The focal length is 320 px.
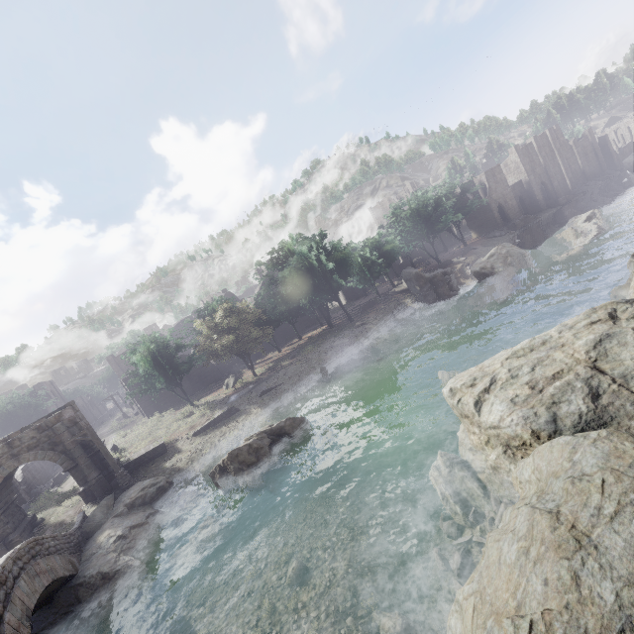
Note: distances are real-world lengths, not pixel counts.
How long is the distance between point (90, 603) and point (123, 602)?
1.18 m

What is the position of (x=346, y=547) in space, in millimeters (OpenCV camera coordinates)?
(976, 7691, 10586)

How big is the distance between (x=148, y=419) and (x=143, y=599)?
28.6m

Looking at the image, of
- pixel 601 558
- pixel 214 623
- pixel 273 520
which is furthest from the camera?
pixel 273 520

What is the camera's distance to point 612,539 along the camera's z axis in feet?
17.2

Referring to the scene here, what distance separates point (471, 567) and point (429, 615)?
1.68 m

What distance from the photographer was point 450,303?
33750mm

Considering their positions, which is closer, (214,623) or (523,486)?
(523,486)

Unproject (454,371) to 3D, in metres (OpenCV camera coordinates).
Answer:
(7.37, 2.95, 17.03)

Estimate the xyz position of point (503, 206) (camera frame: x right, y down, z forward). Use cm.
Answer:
(3247, -1921, 5512)

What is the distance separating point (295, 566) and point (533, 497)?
303 inches

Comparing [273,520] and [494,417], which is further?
[273,520]

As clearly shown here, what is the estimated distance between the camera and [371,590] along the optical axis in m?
9.25

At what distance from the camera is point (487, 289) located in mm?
28906

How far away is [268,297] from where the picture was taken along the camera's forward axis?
41062 millimetres

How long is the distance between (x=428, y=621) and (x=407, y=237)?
4672cm

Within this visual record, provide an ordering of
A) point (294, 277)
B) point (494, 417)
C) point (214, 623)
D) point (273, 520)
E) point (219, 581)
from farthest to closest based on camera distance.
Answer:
point (294, 277) > point (273, 520) > point (219, 581) > point (214, 623) > point (494, 417)

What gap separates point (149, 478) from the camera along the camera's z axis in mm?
21172

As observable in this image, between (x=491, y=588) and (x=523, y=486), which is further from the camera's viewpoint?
(x=523, y=486)

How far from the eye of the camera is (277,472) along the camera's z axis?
1716 centimetres

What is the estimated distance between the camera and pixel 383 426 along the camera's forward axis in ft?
56.2

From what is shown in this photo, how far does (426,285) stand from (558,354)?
31.1 meters

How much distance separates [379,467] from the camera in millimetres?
14141
